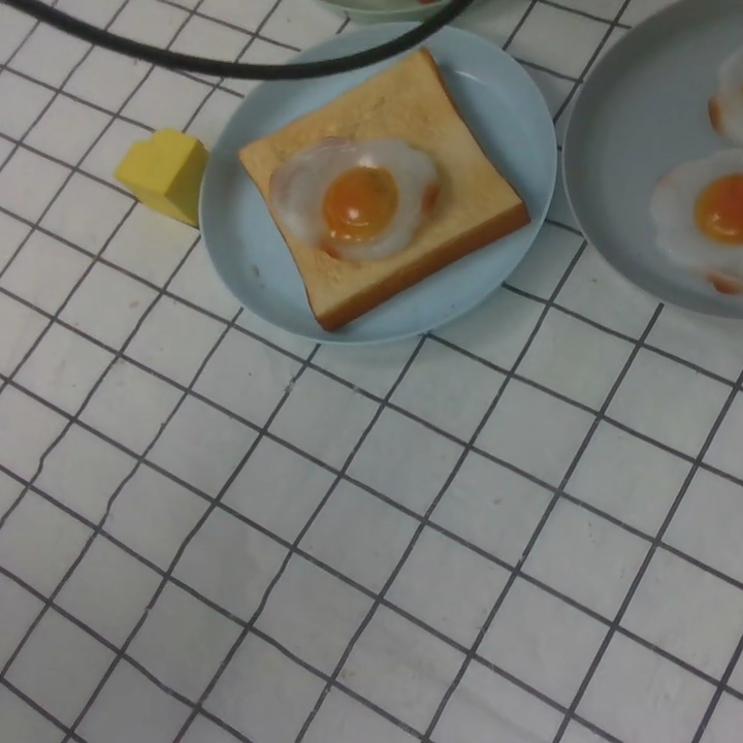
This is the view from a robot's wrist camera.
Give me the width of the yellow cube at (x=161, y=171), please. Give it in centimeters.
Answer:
4.0
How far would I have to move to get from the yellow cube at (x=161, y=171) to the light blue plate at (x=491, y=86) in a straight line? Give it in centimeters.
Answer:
17.7
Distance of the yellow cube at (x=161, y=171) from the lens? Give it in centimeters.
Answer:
48.5
